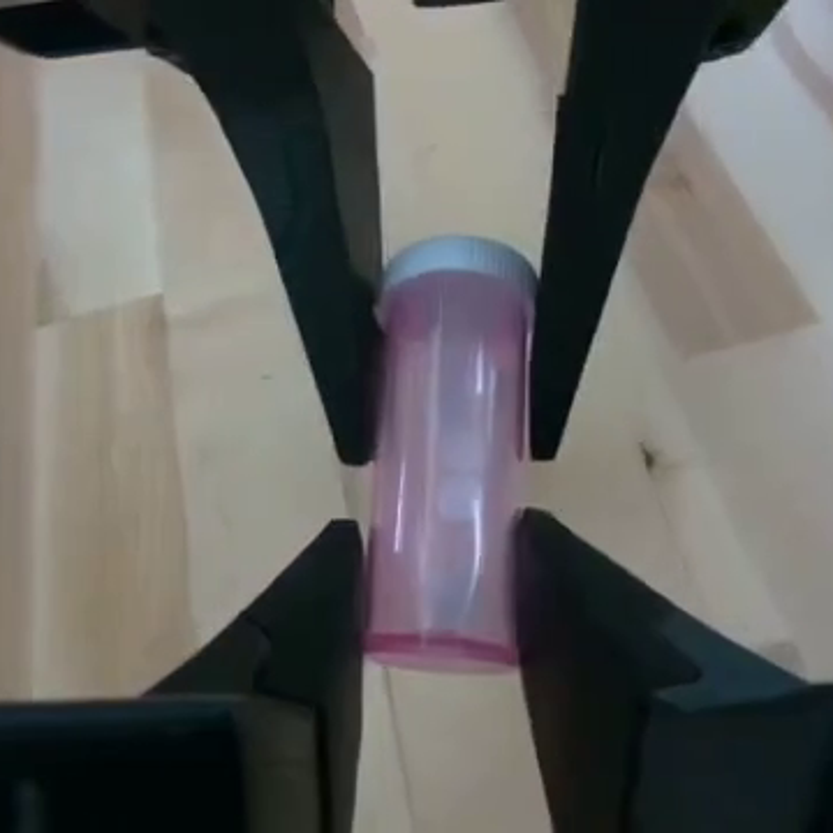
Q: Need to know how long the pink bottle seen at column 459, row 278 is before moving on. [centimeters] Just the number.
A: 6.2
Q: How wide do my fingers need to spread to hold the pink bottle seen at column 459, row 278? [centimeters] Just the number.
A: 2.0
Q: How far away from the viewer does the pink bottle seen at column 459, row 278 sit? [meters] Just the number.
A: 0.111
